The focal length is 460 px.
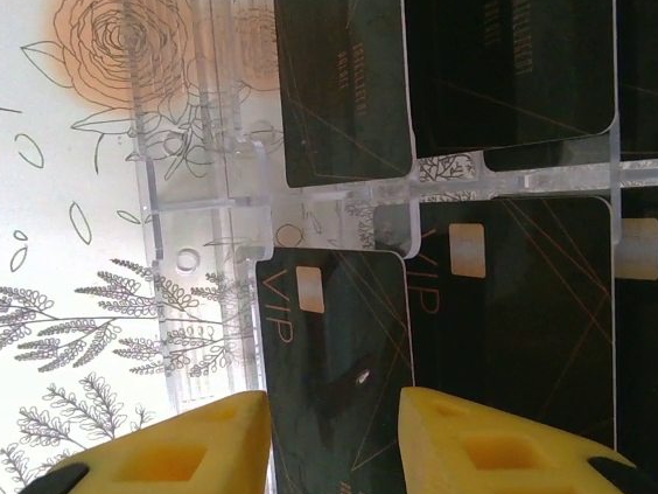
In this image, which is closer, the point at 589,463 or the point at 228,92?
the point at 589,463

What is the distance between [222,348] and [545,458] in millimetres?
109

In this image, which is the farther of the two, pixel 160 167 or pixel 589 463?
pixel 160 167

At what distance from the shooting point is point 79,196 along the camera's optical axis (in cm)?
13.6

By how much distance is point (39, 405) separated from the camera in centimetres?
13.8

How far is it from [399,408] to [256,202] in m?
0.08

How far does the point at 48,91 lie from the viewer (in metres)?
0.13

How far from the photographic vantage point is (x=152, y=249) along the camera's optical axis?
14.3 cm

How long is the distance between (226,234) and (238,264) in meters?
0.01

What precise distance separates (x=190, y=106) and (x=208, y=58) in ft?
0.05

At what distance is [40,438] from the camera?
13.9 cm

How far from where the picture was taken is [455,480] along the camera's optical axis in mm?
60

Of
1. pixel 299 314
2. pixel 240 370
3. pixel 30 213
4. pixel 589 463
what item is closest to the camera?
pixel 589 463

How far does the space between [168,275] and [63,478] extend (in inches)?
3.47

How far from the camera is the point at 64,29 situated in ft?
0.43

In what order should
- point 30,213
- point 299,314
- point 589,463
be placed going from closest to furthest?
point 589,463 → point 299,314 → point 30,213

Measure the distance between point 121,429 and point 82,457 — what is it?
0.289 ft

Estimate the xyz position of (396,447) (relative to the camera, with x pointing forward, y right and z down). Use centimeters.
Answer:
(9.9, 1.4, 4.3)

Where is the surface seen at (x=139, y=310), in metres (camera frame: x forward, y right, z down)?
(0.144, -0.060, 0.020)

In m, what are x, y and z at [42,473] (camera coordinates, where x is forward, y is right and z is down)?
(0.140, -0.088, 0.069)

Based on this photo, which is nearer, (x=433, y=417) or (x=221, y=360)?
(x=433, y=417)

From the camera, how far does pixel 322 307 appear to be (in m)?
0.11

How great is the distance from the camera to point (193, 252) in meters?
0.15
